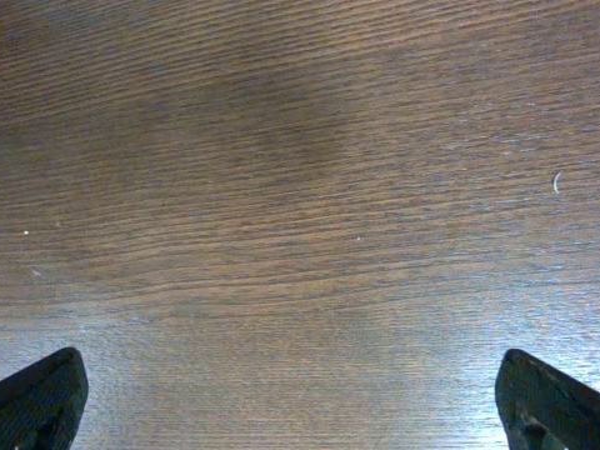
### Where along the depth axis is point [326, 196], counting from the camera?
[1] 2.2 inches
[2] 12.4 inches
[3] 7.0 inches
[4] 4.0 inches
[3]

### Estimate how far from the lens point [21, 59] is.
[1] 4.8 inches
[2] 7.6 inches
[2]

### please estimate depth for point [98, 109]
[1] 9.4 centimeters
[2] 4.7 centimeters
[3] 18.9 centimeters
[3]

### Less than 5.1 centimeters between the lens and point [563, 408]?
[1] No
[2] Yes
[1]

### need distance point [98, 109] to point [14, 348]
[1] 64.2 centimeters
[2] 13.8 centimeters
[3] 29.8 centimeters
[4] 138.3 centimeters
[2]

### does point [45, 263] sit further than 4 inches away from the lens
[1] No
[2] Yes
[2]

